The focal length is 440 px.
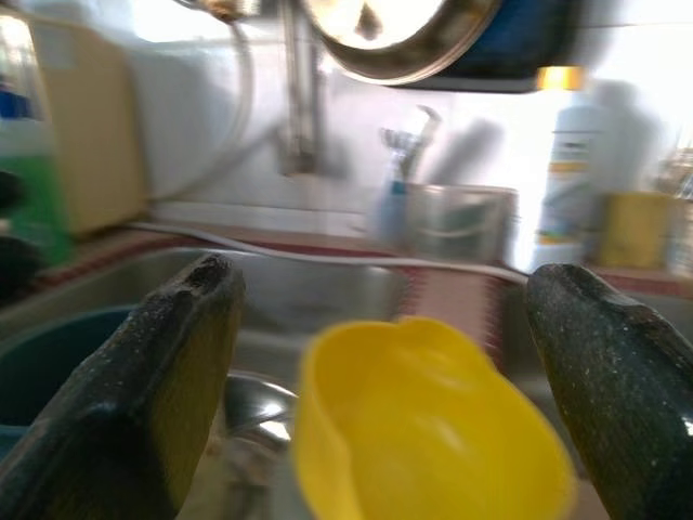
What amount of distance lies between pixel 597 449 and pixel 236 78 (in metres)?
0.656

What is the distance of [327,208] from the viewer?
25.53 inches

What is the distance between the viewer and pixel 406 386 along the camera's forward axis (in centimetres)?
20.5

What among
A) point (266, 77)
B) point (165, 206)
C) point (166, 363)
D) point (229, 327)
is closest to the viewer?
point (166, 363)

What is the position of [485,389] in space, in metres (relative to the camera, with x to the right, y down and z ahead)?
(0.065, 0.063, 0.202)

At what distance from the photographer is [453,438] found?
192 millimetres

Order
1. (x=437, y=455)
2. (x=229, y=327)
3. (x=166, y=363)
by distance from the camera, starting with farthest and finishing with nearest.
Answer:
(x=437, y=455), (x=229, y=327), (x=166, y=363)

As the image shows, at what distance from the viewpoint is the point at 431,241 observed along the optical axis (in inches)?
19.76

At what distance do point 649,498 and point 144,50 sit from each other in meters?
0.771

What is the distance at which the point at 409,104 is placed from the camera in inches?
22.54

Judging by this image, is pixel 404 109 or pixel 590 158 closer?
pixel 590 158

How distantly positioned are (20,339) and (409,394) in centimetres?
17.0

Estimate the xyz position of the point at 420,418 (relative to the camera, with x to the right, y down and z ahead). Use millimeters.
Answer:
(34, 76, 198)

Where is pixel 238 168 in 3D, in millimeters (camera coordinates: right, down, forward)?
(-165, -132, 669)

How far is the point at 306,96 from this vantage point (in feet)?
1.980

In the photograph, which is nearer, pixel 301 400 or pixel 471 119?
pixel 301 400

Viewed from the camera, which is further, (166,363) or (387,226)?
(387,226)

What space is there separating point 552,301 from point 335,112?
558mm

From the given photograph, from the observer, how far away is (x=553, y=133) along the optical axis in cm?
44.6

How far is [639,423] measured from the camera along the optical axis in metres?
0.062

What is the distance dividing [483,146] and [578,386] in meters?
0.530

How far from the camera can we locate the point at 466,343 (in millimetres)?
223

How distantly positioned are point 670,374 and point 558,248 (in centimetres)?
47.1
